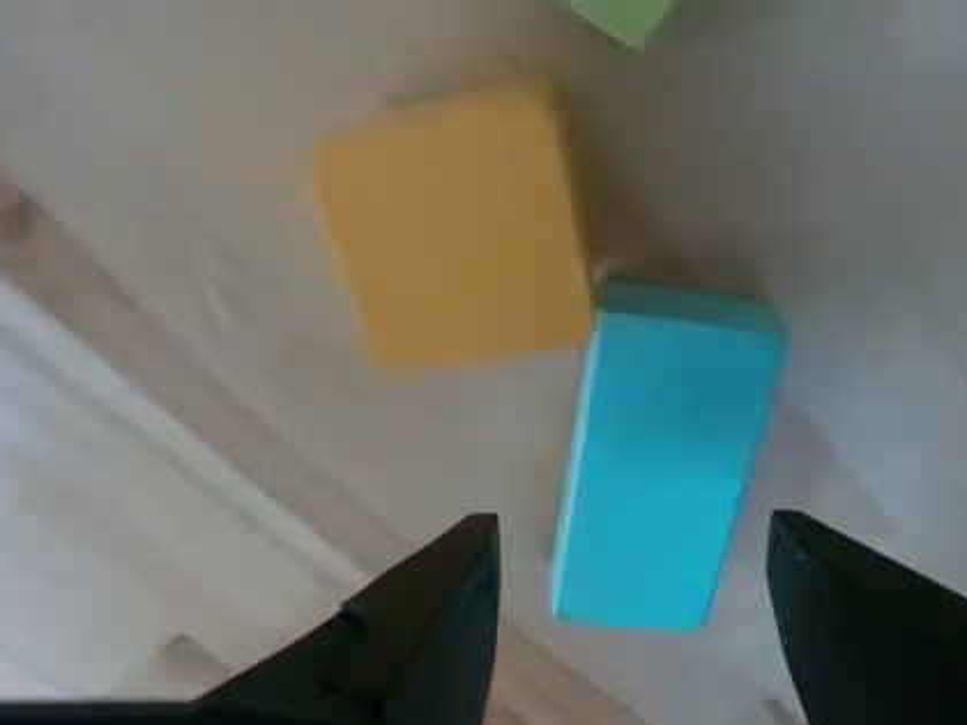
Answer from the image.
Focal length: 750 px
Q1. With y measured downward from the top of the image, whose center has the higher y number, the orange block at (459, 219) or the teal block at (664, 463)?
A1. The teal block.

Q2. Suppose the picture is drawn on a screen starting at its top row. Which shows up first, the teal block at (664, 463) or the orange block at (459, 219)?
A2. The orange block.

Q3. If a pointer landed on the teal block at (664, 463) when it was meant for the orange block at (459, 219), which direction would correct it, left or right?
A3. Left.

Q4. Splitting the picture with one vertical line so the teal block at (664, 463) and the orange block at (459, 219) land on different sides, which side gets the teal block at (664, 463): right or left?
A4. Right.

